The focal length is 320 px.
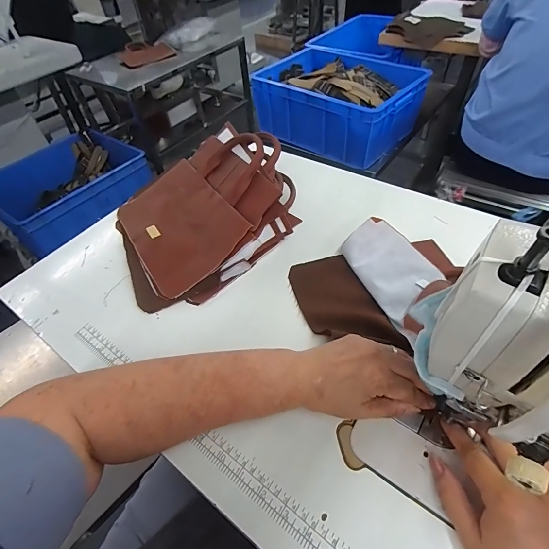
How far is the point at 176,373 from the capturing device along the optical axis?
29.8 centimetres

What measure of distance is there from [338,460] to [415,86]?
110.0 centimetres

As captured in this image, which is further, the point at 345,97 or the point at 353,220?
the point at 345,97

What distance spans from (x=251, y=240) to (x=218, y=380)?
215 millimetres

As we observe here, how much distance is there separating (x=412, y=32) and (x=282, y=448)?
134.2cm

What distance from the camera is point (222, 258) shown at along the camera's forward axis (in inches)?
17.67

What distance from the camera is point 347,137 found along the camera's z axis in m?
1.024

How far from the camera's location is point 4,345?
0.699 m

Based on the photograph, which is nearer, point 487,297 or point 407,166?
point 487,297

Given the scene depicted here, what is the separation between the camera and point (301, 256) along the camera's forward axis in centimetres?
47.8

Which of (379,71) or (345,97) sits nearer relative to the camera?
(345,97)

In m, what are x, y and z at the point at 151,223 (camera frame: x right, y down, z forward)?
(-0.196, -0.081, 0.515)

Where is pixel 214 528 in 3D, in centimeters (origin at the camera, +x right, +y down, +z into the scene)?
(-6.6, 27.9, 35.6)

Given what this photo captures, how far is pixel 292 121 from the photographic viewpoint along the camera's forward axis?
1.141m

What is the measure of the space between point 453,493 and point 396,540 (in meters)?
0.061

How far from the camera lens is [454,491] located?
272 mm

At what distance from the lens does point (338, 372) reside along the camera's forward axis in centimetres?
31.0

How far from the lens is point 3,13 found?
114.5cm

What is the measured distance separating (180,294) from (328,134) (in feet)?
2.775

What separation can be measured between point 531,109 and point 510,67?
0.112m

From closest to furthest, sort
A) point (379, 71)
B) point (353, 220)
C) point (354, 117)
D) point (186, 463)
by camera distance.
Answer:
point (186, 463)
point (353, 220)
point (354, 117)
point (379, 71)

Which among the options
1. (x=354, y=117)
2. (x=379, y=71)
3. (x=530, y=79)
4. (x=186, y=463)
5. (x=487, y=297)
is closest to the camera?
(x=487, y=297)

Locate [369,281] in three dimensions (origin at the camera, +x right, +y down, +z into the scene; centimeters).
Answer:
(12.6, 0.9, 42.9)
